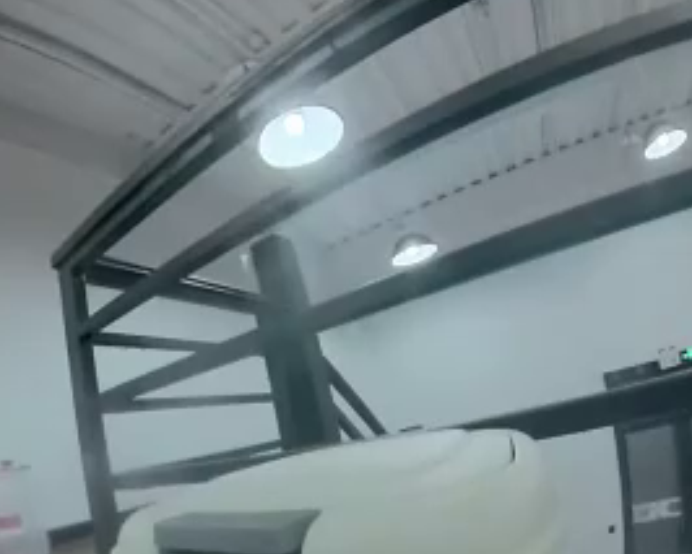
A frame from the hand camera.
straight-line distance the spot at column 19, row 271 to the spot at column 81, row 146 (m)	1.4
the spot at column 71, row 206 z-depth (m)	2.5
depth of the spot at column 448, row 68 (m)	4.0
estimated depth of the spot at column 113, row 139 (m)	3.2
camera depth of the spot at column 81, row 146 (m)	2.8
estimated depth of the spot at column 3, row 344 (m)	1.6
